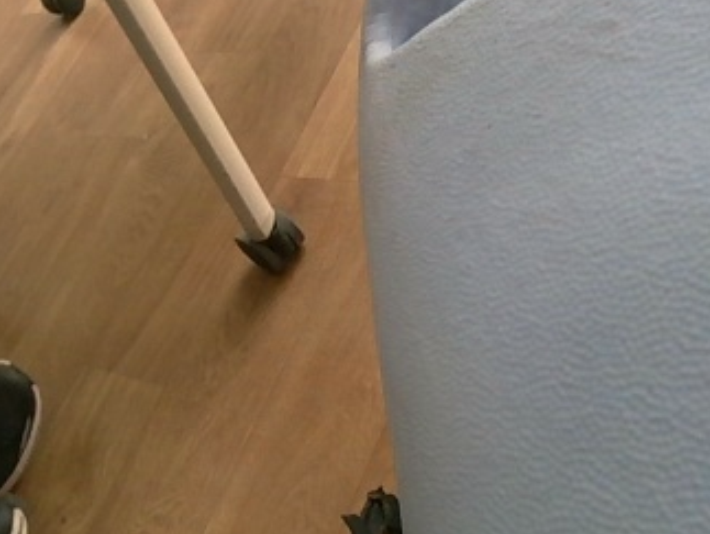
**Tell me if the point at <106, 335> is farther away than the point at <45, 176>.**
no

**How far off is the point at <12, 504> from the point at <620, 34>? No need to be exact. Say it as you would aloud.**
seventy-one centimetres

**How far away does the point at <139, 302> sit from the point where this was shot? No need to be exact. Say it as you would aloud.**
eighty-two centimetres

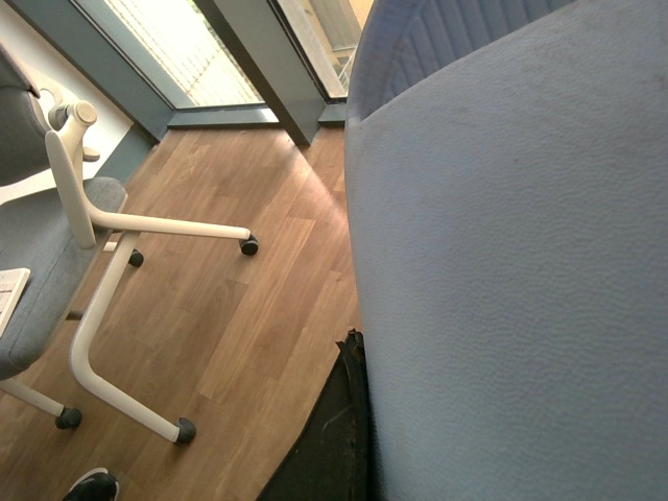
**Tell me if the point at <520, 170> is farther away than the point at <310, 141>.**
no

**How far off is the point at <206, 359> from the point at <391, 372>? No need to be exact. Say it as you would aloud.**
ninety-eight centimetres

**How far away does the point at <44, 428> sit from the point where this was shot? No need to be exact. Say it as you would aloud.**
one hundred nine centimetres

